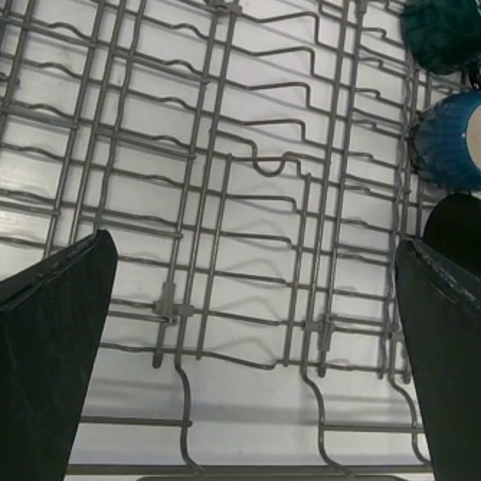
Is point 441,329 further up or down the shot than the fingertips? down
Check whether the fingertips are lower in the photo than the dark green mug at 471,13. yes
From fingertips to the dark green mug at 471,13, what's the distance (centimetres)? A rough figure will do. 38 cm
